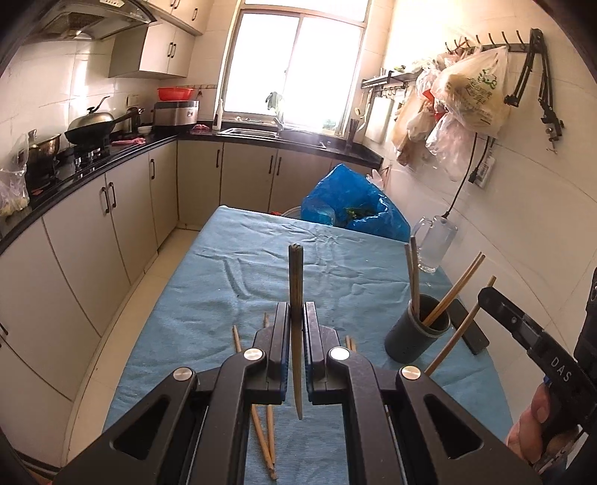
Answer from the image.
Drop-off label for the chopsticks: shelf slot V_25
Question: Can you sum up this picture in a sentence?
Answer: A black gripper holds a thin wooden stick upright over a covered table in a kitchen, with more sticks lying on the table and standing in a cup.

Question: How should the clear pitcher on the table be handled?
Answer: Grip it firmly by its handle and keep it upright so it doesn't tip or get knocked.

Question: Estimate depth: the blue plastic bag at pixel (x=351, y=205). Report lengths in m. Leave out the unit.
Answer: 0.937

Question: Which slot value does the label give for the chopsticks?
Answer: The label gives shelf slot V_25 for the chopsticks.

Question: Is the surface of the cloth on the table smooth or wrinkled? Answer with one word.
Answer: Wrinkled

